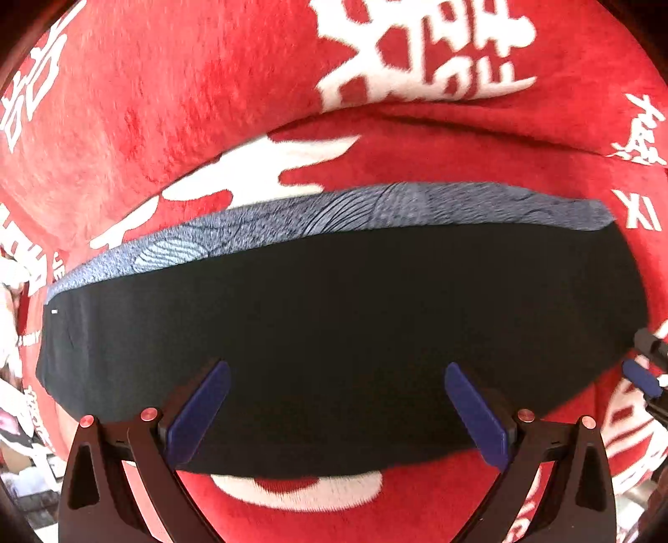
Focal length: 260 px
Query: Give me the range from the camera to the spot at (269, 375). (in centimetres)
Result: ~13.9 centimetres
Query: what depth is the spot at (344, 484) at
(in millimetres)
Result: ~121 millimetres
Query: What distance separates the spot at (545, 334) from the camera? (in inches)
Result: ~4.8 inches
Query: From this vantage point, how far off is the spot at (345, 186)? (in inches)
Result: ~6.7 inches
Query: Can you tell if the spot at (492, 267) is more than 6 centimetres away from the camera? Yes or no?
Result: yes
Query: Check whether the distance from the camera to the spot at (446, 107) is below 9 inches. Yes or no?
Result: yes
